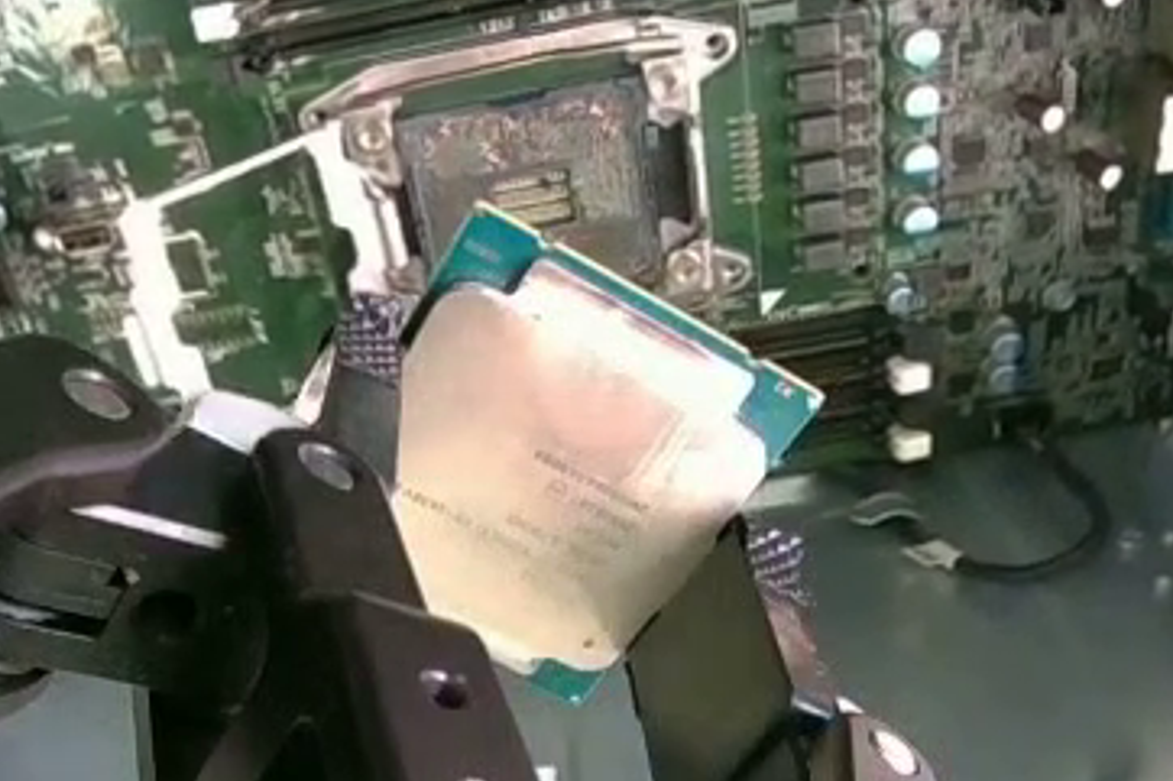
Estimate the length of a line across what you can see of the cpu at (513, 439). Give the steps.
Real size ≈ 4.1 cm
Edges: (402, 375), (705, 551)
Size in pixels = √((705 − 402)² + (551 − 375)²) = 350 px
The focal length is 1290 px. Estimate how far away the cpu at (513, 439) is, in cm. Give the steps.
Distance = focal length × real size ÷ size in pixels = 1290 × 4.1 ÷ 350 = 15.1 cm
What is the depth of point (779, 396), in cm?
14.4
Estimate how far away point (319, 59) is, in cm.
29.8
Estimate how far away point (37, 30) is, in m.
0.296
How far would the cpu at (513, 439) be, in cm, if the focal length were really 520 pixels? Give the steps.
Distance = focal length × real size ÷ size in pixels = 520 × 4.1 ÷ 350 = 6.1 cm
